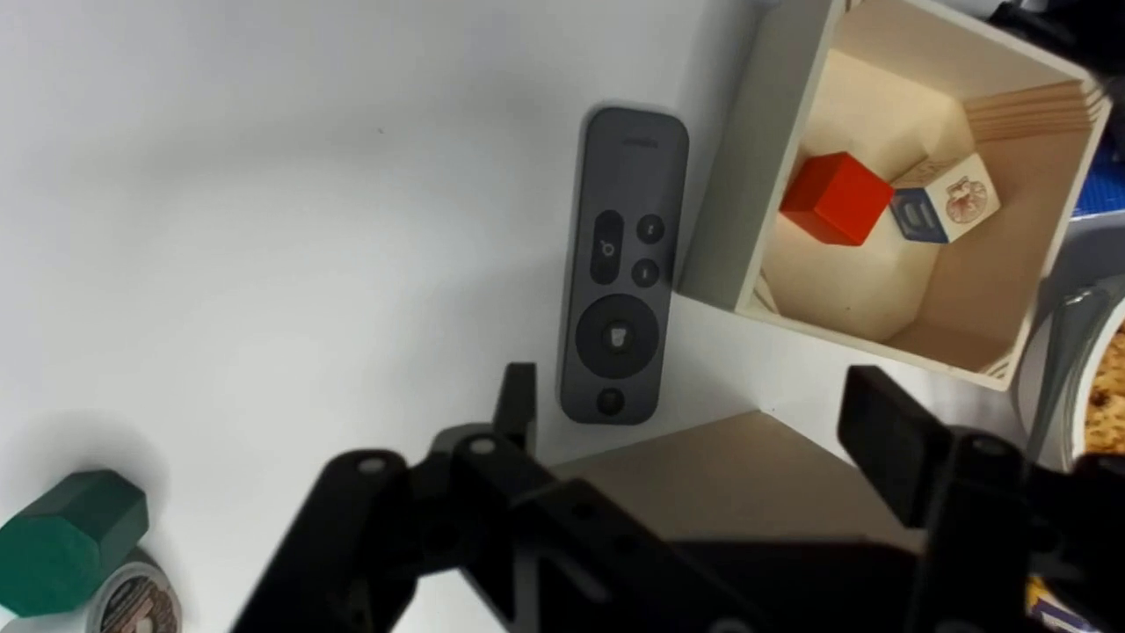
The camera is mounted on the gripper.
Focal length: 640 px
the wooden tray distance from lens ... 255mm
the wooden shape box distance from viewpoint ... 262mm
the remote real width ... 47mm
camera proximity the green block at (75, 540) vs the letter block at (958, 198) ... the green block
